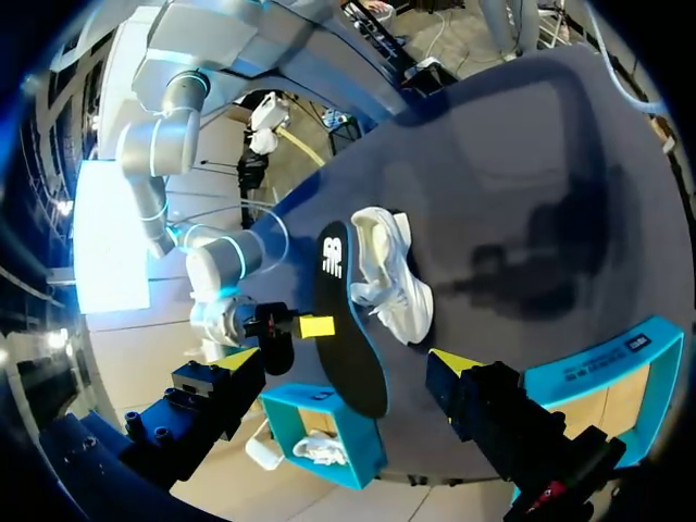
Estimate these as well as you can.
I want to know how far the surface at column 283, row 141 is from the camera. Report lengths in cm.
approximately 207.1 cm
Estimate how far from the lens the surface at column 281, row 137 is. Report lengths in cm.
approximately 210.5 cm
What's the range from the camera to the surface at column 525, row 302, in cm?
approximately 32.9 cm
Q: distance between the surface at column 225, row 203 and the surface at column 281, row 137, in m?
approximately 0.939 m
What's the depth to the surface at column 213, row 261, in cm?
approximately 38.0 cm
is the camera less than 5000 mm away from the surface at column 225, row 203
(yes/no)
yes
